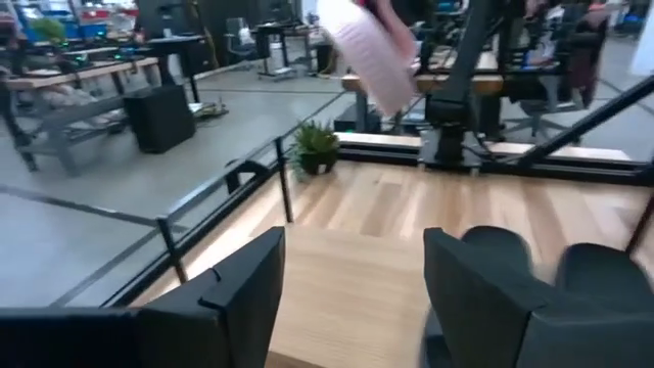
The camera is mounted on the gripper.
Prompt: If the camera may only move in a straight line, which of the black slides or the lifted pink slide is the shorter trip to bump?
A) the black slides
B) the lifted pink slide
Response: B

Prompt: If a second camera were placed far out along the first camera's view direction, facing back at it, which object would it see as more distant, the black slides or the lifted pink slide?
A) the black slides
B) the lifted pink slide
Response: B

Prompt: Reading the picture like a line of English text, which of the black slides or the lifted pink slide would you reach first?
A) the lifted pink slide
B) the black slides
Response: A

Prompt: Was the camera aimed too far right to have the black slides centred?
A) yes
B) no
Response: B

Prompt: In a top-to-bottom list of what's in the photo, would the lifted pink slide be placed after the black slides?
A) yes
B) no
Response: B

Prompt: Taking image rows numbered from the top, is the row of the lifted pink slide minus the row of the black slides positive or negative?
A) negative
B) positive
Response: A

